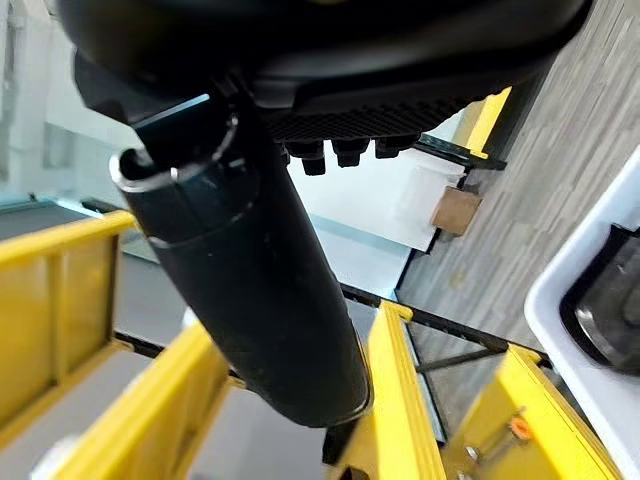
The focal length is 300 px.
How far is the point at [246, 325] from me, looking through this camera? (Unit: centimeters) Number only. 5.8
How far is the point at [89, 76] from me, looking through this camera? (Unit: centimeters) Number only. 4.4
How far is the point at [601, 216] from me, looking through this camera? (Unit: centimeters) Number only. 39.6
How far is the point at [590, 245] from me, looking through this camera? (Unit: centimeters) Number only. 40.5
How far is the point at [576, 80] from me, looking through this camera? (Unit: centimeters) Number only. 125.3
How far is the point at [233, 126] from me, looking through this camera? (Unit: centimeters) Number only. 4.6
